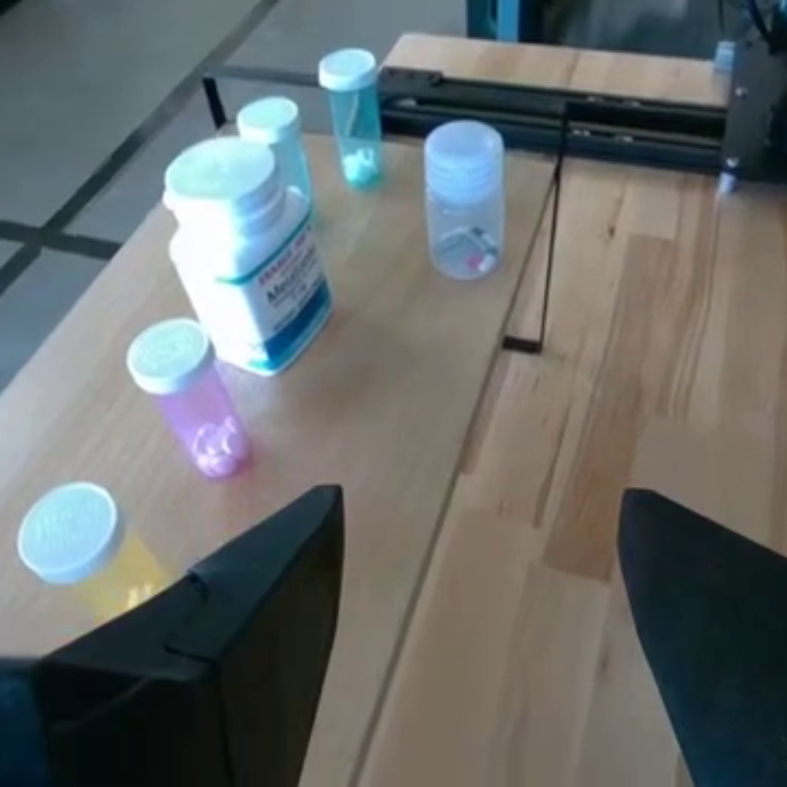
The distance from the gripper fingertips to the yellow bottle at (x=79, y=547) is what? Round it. ~0.13 metres
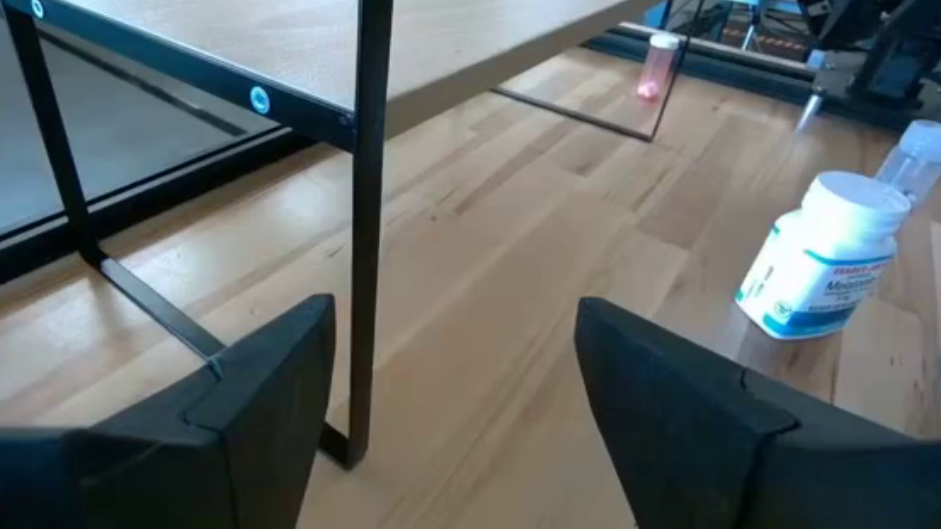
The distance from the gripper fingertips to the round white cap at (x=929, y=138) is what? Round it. ~0.22 metres
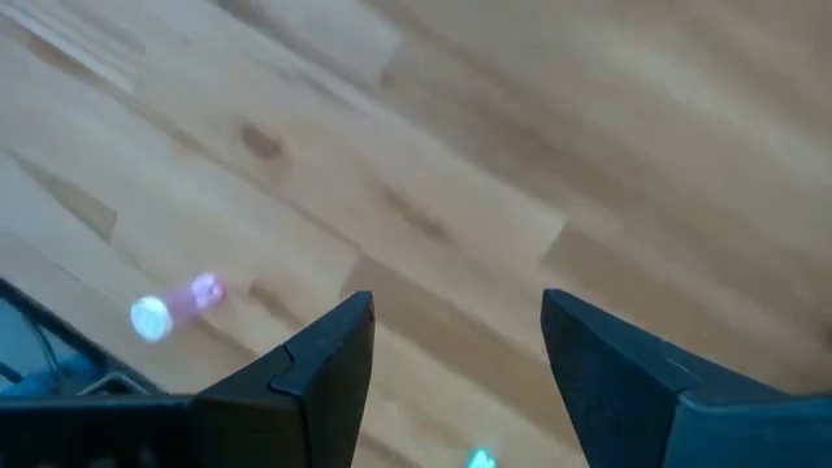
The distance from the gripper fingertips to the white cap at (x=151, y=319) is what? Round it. ~0.25 metres
